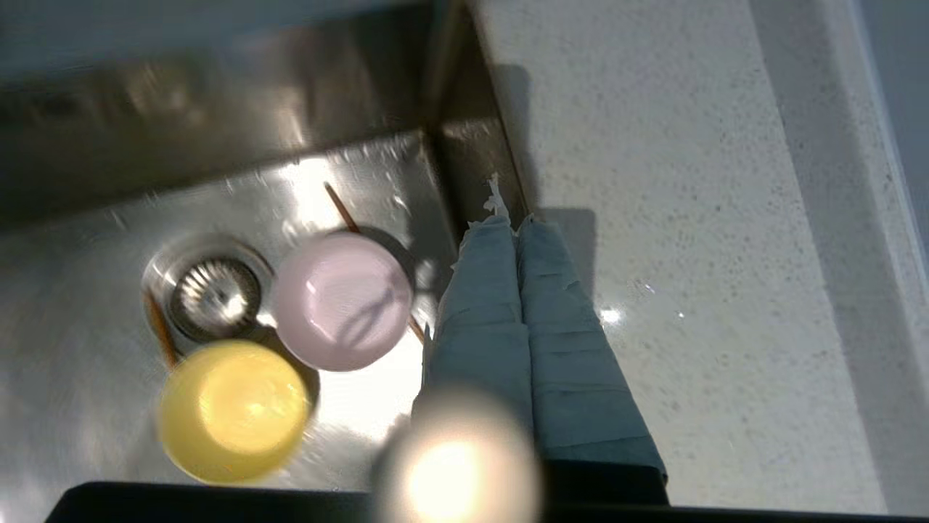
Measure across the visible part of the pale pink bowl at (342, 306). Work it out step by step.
Actual size ≈ 12.2 cm
Edge pixels: (322, 238), (361, 368)
Apparent size = √((361 - 322)² + (368 - 238)²) = 136 px
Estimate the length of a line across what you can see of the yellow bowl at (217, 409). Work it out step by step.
Actual size ≈ 11.6 cm
Edge pixels: (163, 393), (302, 434)
Apparent size = √((302 - 163)² + (434 - 393)²) = 145 px
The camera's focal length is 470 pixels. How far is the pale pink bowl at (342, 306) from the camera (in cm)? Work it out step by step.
Distance from the camera = focal length × actual size / apparent size = 470 × 12.2 / 136 = 42.2 cm
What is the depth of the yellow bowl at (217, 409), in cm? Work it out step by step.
Distance from the camera = focal length × actual size / apparent size = 470 × 11.6 / 145 = 37.6 cm
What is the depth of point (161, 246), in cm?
41.8
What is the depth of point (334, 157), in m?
0.44
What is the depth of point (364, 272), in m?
0.42
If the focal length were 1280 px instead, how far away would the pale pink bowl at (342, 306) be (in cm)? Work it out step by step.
Distance from the camera = focal length × actual size / apparent size = 1280 × 12.2 / 136 = 114.8 cm
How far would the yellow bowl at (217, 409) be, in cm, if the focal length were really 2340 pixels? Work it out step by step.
Distance from the camera = focal length × actual size / apparent size = 2340 × 11.6 / 145 = 187.2 cm
